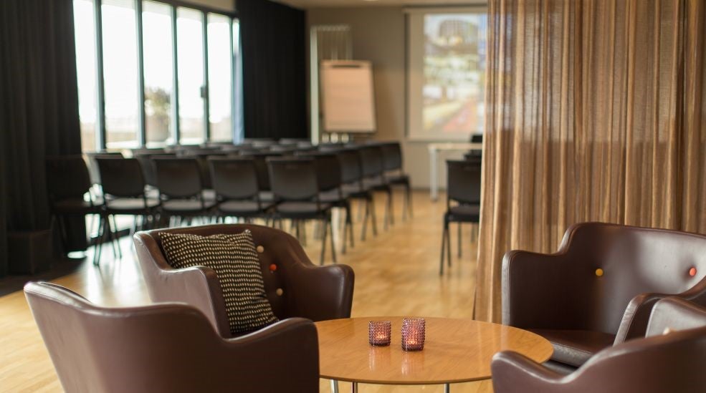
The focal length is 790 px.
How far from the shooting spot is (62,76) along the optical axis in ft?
24.2

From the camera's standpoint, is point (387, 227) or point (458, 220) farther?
point (387, 227)

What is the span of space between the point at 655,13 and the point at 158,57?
24.1ft

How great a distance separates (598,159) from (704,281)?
4.39 feet

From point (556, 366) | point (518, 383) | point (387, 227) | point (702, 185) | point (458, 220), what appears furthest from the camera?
point (387, 227)

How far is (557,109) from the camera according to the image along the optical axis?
4.17 m

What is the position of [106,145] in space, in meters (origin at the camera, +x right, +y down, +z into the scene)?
(-2.74, -0.57, 8.81)

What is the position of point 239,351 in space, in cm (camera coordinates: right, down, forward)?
(-31, 43, 218)

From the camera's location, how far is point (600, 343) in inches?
121

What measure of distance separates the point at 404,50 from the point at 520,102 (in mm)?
9457

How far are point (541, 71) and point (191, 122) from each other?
7588mm

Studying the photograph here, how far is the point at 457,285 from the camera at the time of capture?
608 cm

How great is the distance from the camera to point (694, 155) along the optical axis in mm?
3998

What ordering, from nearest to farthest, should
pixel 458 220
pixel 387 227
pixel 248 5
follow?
pixel 458 220
pixel 387 227
pixel 248 5

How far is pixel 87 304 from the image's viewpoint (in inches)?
79.2

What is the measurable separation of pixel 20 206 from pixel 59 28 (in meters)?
1.75

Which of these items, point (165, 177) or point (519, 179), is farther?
point (165, 177)

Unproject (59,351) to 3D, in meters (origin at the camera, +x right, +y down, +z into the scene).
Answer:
(-0.81, 0.43, 2.20)

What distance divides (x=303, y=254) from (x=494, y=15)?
169 cm

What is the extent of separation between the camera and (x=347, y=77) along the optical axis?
1331 centimetres

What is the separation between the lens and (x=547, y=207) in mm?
4250

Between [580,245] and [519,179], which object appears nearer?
[580,245]

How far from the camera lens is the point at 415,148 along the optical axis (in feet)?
44.8
